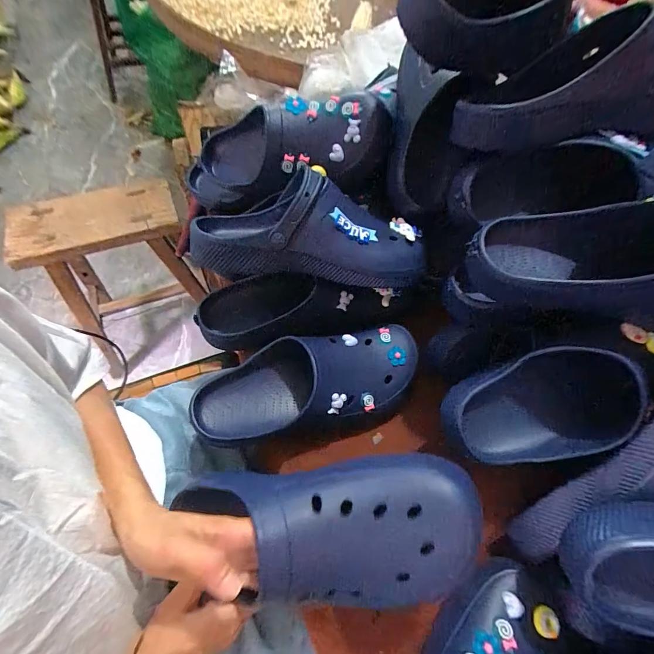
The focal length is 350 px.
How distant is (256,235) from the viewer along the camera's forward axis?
39.9cm

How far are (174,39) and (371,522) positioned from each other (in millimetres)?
1845

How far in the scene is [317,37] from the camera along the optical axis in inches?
38.81

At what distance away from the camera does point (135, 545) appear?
0.259m

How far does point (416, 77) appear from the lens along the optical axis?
0.445 metres

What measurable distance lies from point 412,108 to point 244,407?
0.484 m

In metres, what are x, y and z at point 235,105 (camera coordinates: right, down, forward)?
(-0.193, -0.466, 0.744)

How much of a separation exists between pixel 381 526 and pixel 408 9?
0.514 meters

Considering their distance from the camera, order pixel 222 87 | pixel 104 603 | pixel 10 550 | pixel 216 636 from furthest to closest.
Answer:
pixel 222 87 > pixel 216 636 > pixel 104 603 > pixel 10 550

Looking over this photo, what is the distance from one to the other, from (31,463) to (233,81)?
0.754m

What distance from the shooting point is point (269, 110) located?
0.463m

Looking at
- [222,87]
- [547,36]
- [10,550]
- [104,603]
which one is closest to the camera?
[10,550]

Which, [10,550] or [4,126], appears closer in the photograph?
[10,550]

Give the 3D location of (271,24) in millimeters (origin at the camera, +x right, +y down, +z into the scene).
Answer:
(-160, -871, 1021)

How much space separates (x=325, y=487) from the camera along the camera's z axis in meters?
0.292

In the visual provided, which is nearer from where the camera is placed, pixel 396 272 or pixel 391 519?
pixel 391 519

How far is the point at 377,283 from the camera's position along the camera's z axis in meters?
0.430

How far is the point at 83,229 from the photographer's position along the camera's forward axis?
0.802 m

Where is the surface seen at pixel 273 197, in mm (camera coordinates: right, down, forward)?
(-76, -186, 508)

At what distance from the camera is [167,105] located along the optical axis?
1665 millimetres

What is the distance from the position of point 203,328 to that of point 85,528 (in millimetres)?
267

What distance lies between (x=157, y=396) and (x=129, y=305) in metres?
0.708

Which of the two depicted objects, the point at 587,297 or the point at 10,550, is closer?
the point at 10,550
